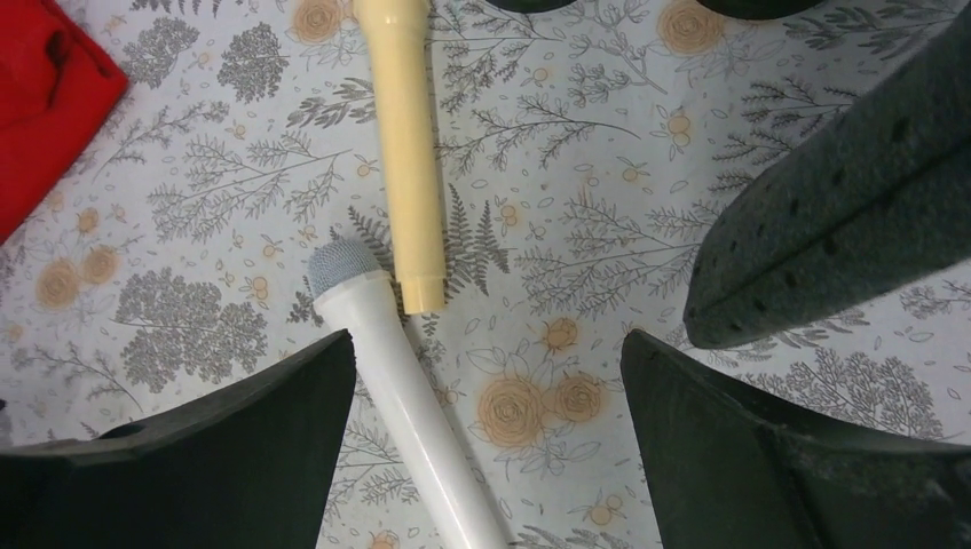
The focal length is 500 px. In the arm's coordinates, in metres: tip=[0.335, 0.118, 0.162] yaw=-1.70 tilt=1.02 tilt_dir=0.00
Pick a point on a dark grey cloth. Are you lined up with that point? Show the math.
Dark grey cloth: at (847, 195)
Spot straight below the gripper: (546, 344)
Gap right in the image ≈ 0.092 m
Gap up in the image ≈ 0.032 m
Image right, in the arm's axes = (cos(yaw), sin(yaw)) = (cos(-1.70), sin(-1.70)) = (-0.129, -0.992)
Image up, in the arm's axes = (-sin(yaw), cos(yaw)) = (0.992, -0.129)
Move = gap right × image right + gap up × image up = 0.092 × (-0.129, -0.992) + 0.032 × (0.992, -0.129) = (0.020, -0.095) m
Target = tip + move = (0.335, 0.118) + (0.020, -0.095) = (0.355, 0.023) m
Distance to move = √(0.020² + (-0.095)²) = 0.097 m
Lined up (within 0.02 m)? 0.097 ≥ 0.02, so no
